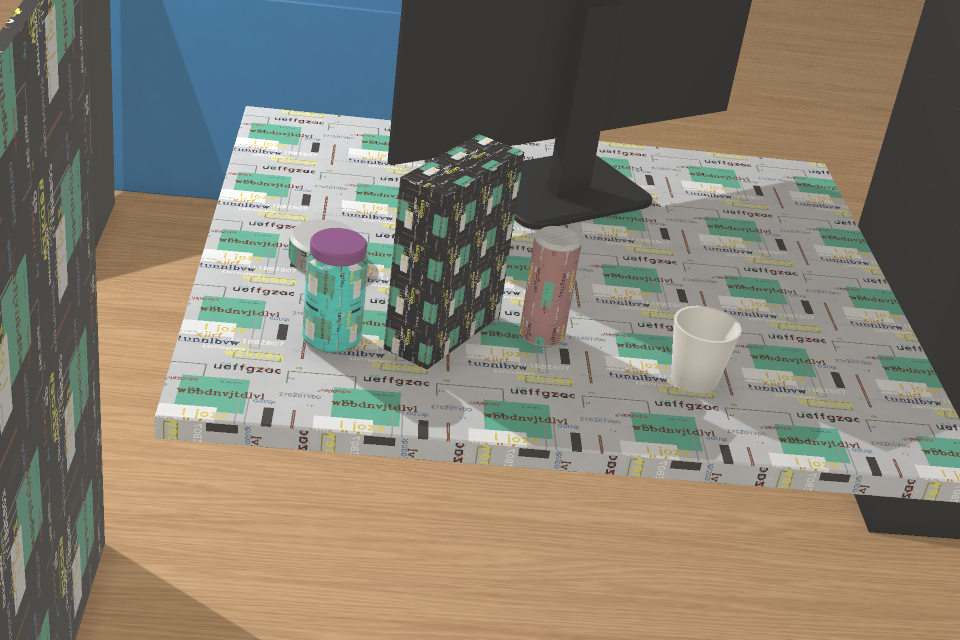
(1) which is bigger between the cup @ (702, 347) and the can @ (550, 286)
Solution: The can, I'd say.
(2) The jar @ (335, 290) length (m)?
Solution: Probably 0.14 m.
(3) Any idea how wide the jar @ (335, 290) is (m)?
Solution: Roughly 0.06 m.
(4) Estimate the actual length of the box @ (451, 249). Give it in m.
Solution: That's around 0.25 m.
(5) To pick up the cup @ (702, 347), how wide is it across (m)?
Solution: 0.06 m or so.
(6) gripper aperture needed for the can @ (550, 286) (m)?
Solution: It's about 0.05 m across.
